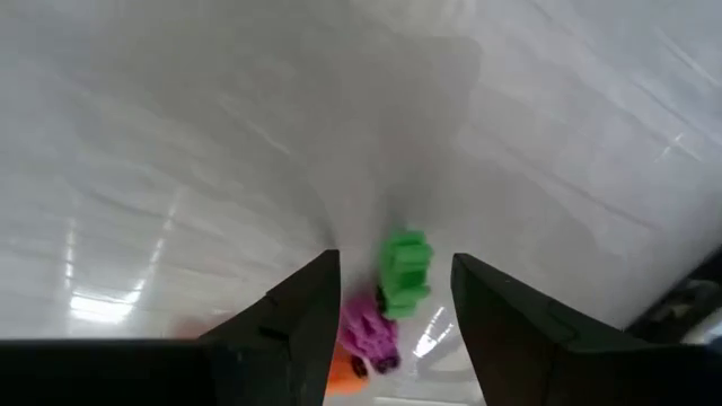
Q: Give the depth of the green trinket at [405, 271] relative to the camera.
A: 0.109 m.
Q: Sideways adjustment for the green trinket at [405, 271]?
A: 0.002 m to the right.
